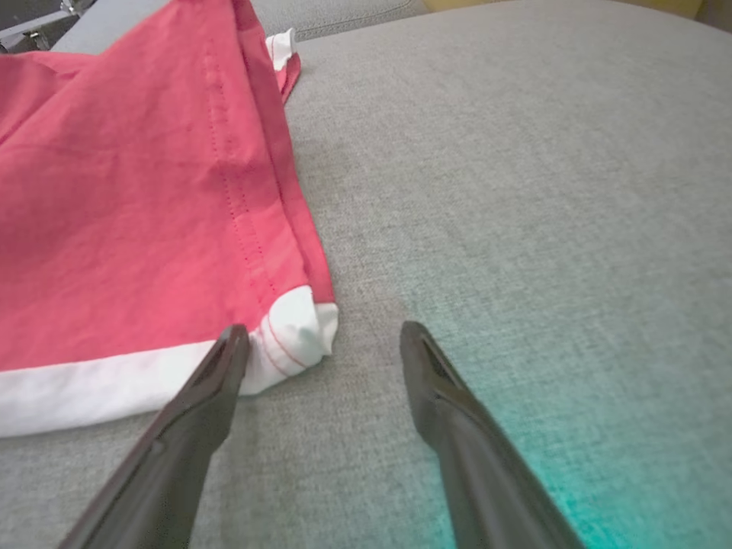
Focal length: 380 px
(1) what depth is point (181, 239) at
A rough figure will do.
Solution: 11 cm
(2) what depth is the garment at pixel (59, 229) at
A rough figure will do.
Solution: 10 cm
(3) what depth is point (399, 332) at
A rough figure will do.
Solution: 10 cm
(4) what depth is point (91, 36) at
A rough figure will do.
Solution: 46 cm
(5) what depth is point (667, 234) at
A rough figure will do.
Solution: 12 cm
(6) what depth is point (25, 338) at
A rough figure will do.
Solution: 9 cm
